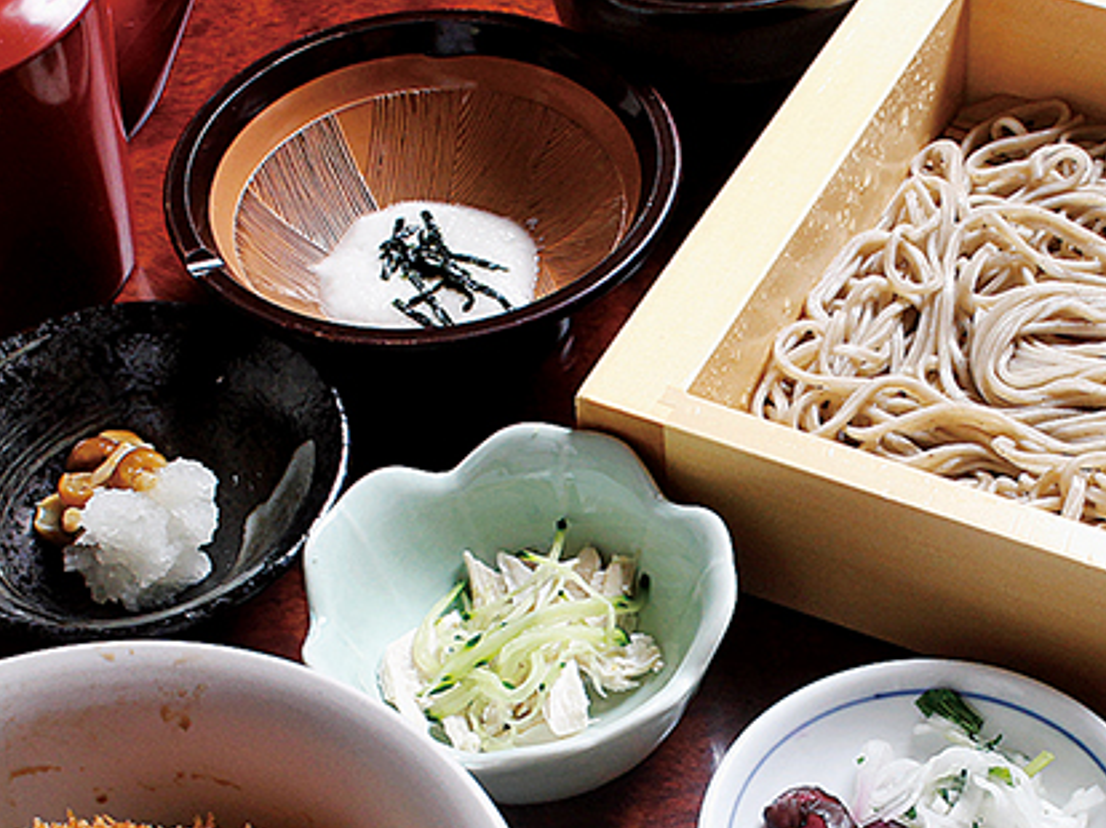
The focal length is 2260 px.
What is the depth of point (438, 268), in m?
0.639
